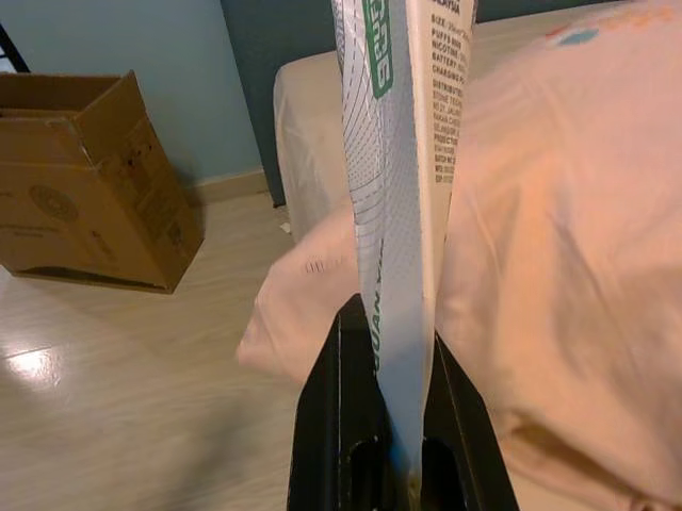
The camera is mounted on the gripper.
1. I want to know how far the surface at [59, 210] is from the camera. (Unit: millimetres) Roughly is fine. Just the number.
814
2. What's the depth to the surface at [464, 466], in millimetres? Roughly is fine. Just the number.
61
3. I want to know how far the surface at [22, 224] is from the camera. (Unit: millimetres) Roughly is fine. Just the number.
863
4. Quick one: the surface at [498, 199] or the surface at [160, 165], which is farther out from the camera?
surface at [160, 165]
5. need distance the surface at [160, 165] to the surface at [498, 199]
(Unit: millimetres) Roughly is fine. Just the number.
805
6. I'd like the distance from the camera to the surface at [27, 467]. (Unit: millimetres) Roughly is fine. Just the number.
772
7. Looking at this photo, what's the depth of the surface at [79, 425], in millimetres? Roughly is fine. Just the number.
796
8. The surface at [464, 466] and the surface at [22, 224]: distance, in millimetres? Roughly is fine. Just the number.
1039
